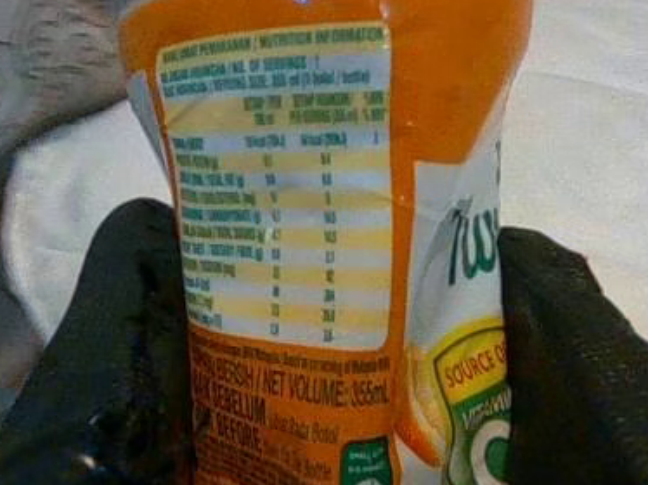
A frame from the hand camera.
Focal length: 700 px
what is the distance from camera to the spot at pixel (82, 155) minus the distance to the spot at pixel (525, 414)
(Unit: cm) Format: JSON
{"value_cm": 26}
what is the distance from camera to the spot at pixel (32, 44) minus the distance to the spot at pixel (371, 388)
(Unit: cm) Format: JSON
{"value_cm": 26}
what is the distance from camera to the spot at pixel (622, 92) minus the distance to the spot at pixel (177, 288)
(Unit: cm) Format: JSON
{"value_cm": 29}
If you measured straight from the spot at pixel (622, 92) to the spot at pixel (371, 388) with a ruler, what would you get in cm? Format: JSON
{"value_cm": 34}
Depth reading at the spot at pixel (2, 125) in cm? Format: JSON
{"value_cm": 33}
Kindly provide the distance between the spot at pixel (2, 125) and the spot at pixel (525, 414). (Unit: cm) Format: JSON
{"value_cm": 32}
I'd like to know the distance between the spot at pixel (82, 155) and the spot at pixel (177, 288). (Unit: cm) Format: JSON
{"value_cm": 29}
